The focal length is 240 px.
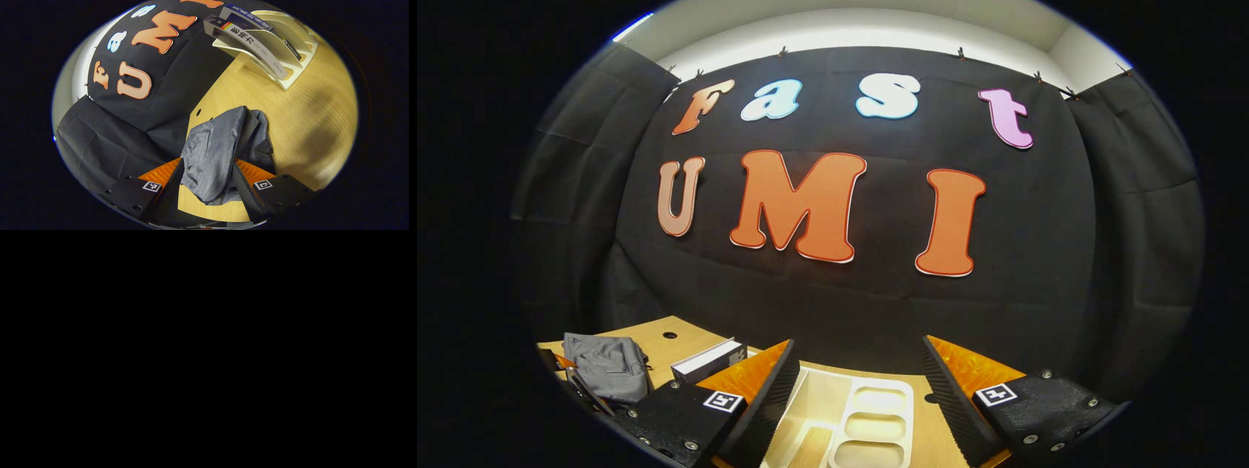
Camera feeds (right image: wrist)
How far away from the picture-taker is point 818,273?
605 millimetres

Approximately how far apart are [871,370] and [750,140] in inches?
34.54

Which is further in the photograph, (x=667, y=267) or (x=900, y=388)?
(x=667, y=267)

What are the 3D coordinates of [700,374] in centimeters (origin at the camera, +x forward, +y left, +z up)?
(22.9, 18.7, -21.3)

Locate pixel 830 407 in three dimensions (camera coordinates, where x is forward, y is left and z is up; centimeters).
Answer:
(31.5, 1.2, -35.2)

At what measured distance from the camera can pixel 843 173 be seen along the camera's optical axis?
57.9cm

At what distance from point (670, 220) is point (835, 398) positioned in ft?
2.686

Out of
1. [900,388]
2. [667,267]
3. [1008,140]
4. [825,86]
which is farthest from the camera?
[667,267]

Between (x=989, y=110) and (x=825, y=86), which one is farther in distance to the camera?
(x=825, y=86)

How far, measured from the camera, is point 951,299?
53.4cm

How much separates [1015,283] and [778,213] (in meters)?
0.687

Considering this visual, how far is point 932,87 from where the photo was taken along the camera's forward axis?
54.0 centimetres

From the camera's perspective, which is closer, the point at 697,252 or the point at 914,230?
the point at 914,230

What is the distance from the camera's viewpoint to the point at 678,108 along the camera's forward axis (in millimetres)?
763

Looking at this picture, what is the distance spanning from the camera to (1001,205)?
1.648ft

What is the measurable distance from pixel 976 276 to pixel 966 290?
47 mm

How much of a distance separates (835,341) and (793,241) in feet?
1.120

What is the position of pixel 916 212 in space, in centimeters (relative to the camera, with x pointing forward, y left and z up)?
(54.9, -20.5, 6.2)

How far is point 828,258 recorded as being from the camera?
0.593m

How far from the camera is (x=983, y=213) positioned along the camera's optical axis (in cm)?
51.5

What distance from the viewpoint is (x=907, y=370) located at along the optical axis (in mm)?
563

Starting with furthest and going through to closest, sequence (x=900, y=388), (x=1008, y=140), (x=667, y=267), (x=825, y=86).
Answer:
1. (x=667, y=267)
2. (x=825, y=86)
3. (x=1008, y=140)
4. (x=900, y=388)

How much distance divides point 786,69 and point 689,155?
1.647ft
